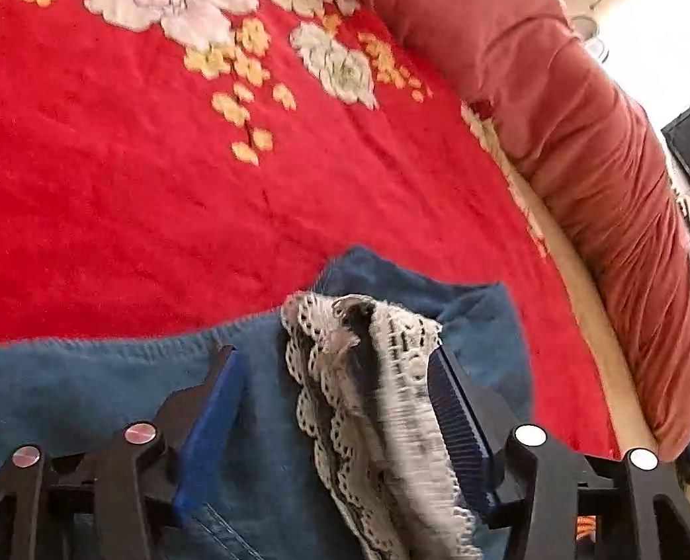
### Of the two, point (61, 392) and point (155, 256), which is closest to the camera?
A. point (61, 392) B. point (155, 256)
A. point (61, 392)

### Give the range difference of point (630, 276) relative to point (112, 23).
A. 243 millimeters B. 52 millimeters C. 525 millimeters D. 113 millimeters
C. 525 millimeters

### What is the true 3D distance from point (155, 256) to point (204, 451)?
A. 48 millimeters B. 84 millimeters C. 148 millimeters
B. 84 millimeters

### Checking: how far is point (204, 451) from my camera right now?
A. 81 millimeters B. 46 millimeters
A. 81 millimeters

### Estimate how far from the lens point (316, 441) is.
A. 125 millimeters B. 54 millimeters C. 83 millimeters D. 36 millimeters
A. 125 millimeters

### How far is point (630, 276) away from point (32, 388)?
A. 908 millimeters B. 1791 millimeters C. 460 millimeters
A. 908 millimeters

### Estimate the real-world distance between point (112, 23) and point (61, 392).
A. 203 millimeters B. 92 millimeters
A. 203 millimeters

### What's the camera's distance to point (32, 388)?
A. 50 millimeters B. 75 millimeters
B. 75 millimeters

